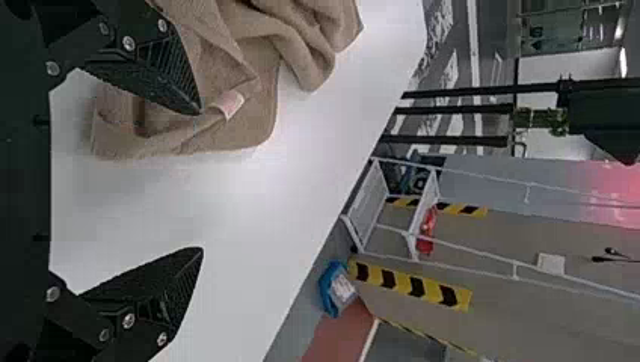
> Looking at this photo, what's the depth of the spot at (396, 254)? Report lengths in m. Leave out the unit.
2.190
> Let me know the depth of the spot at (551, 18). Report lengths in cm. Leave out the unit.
800.3
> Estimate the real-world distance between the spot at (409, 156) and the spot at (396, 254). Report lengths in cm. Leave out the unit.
110.0
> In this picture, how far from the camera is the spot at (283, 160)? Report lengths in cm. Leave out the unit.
40.4
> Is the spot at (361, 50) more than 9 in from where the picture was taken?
yes
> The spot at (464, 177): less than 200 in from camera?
yes
